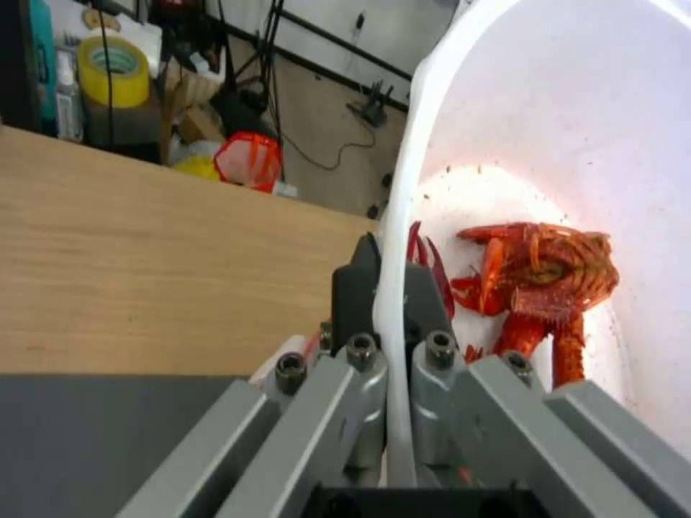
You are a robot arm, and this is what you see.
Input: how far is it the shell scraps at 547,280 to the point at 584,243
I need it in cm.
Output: ~2.4 cm.
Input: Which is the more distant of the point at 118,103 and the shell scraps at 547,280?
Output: The point at 118,103.
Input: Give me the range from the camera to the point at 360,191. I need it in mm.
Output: ~2315 mm.
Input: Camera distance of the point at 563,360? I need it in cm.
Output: ~17.9 cm.
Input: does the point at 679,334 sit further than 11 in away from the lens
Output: No.
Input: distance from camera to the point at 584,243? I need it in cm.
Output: ~18.0 cm.
